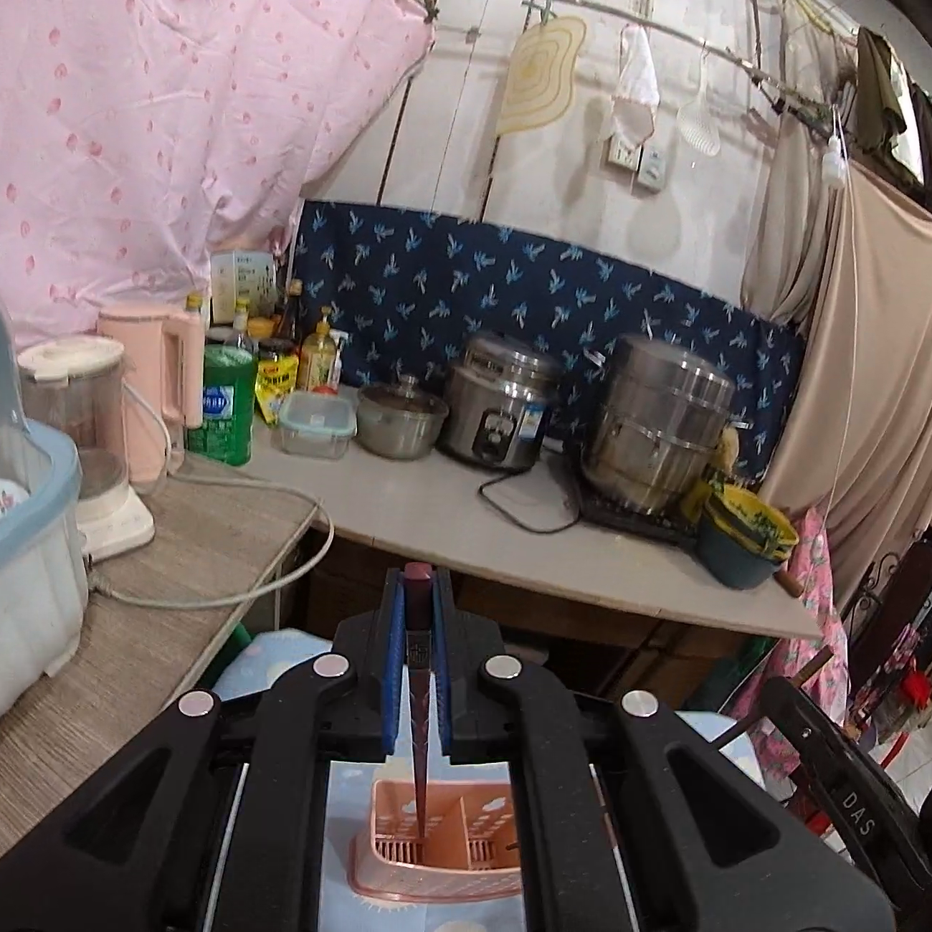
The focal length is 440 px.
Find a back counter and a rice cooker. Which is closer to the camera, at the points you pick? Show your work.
Back counter: pixel (487, 529), depth ≈ 72.3 cm
Rice cooker: pixel (497, 401), depth ≈ 84.8 cm
Compare the depths: 72.3 < 84.8
Closer to the camera: back counter
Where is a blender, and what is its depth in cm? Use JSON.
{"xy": [86, 429], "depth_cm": 39.0}
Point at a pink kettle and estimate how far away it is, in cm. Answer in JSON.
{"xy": [158, 387], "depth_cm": 51.2}
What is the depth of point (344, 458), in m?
0.833
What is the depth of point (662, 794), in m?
0.039
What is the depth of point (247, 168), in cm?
72.4
